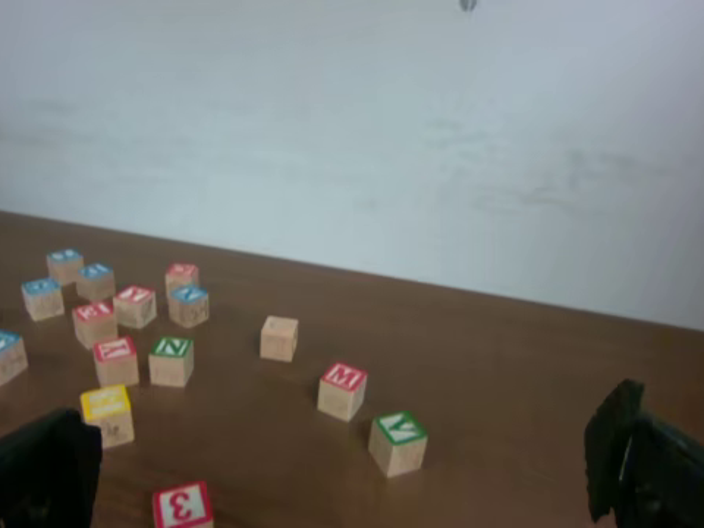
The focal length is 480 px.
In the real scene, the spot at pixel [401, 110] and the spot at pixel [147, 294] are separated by 35.3 centimeters, point to point.
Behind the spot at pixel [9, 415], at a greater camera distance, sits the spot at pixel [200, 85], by 24.5 centimeters.
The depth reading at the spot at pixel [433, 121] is 56.5 centimeters.
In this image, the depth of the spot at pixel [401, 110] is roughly 56.6 centimeters.
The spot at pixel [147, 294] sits 47.5 centimeters from the camera.
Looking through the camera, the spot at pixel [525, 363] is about 50.0 centimeters away.
